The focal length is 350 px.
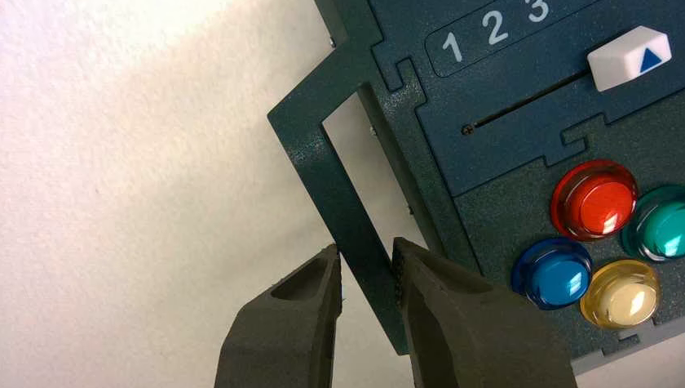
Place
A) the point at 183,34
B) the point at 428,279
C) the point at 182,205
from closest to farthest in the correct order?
the point at 428,279, the point at 183,34, the point at 182,205

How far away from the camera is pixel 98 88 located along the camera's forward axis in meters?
0.206

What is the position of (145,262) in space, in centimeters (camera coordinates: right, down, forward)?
(-13.5, 4.7, 24.0)

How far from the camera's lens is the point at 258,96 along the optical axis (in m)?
0.210

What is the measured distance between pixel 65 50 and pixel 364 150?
0.595 ft

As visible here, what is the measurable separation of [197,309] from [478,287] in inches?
8.68

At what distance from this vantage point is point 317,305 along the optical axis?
85mm

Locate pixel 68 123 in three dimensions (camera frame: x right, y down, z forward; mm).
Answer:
(-166, -42, 211)

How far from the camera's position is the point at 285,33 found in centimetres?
20.0

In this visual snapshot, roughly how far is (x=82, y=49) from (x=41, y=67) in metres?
0.027

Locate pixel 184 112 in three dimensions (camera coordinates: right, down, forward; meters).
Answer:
(-0.095, -0.049, 0.212)

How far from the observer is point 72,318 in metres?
0.251

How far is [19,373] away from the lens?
263 mm

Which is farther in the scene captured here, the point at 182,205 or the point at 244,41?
the point at 182,205

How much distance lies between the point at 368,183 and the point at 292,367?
0.164 m

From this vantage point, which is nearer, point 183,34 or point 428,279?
point 428,279

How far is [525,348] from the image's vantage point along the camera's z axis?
0.069 metres

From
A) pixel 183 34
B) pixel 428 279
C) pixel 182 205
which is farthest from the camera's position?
pixel 182 205

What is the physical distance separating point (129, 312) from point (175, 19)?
0.200m

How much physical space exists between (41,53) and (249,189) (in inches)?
5.47

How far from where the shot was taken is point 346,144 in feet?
0.714

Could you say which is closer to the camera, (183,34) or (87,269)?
(183,34)

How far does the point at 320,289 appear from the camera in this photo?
94 millimetres
